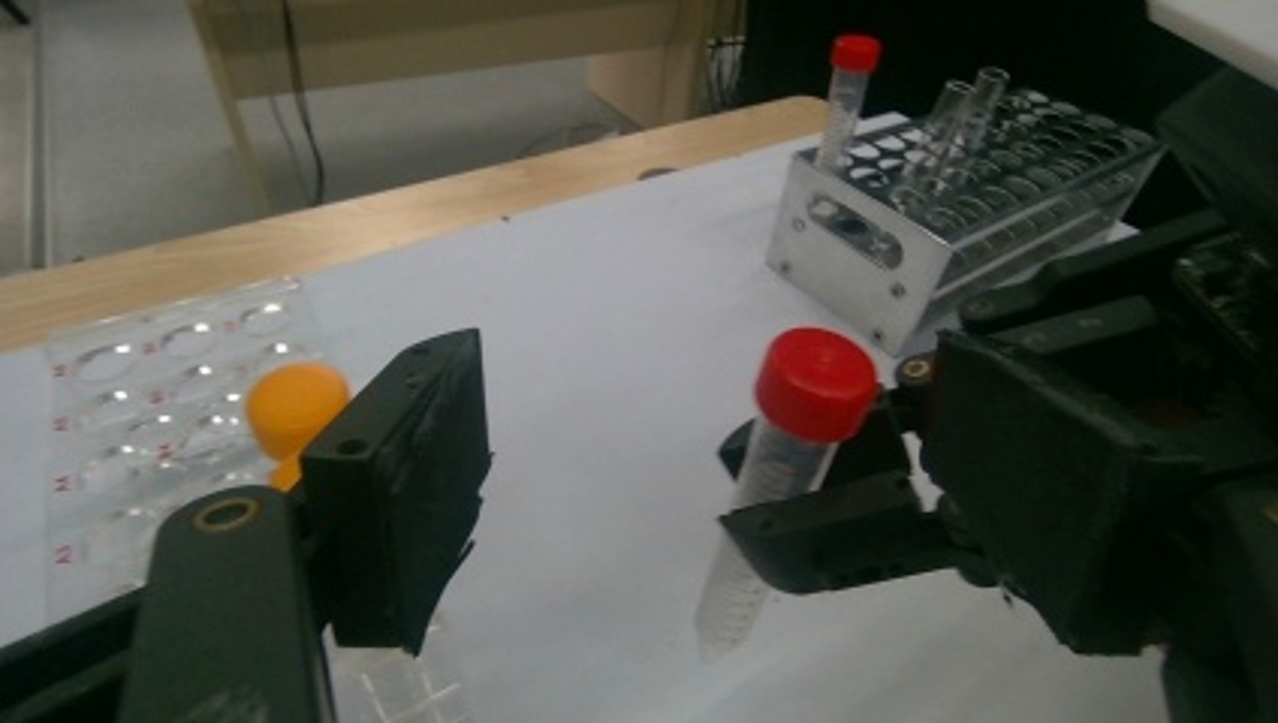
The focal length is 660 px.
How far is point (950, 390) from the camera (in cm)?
9.2
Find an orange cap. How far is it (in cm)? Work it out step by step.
Location: (299, 396)
Edge pixels: (264, 450), (321, 362)
Size in pixels = √((321 - 264)² + (450 - 362)²) = 105 px
Physical size ≈ 2.2 cm
Depth = focal length · physical size / size in pixels = 660 · 2.2 / 105 = 13.8 cm
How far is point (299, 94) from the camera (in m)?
1.296
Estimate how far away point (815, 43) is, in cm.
131.8
